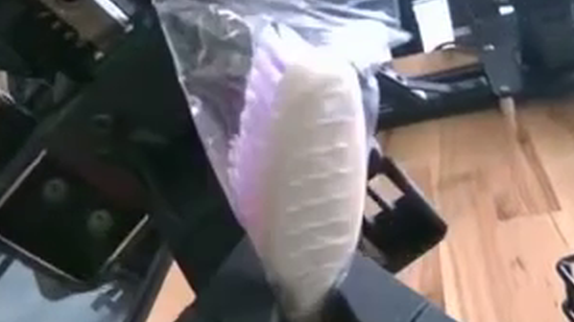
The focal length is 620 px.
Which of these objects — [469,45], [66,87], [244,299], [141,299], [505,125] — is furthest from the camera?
[469,45]

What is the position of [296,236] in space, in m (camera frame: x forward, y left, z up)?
(0.082, -0.001, -0.010)

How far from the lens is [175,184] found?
15.3 centimetres

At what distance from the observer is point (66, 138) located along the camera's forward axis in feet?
0.522

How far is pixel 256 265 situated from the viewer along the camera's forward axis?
8.7 cm

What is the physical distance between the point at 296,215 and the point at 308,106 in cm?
1.4

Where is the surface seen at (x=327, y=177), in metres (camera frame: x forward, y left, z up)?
(0.081, -0.005, -0.002)

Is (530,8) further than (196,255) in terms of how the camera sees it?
Yes

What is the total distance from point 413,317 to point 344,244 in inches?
0.56

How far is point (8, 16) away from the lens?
0.495 ft

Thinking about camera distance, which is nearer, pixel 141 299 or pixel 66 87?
pixel 66 87

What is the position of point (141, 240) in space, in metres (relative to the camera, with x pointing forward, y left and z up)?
(0.204, 0.049, -0.026)

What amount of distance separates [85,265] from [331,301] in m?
0.140

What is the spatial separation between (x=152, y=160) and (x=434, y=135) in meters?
0.482

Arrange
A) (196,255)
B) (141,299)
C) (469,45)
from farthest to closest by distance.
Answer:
1. (469,45)
2. (141,299)
3. (196,255)

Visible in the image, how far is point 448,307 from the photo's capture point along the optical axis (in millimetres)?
412

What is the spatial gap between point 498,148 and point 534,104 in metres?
0.080

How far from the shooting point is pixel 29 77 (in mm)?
163

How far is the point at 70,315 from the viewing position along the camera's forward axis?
1.995 metres

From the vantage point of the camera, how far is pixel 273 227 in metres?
0.082

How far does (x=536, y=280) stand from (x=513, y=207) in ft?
0.265

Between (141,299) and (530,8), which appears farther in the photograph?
(530,8)

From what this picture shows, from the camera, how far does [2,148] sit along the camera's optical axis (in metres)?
0.182
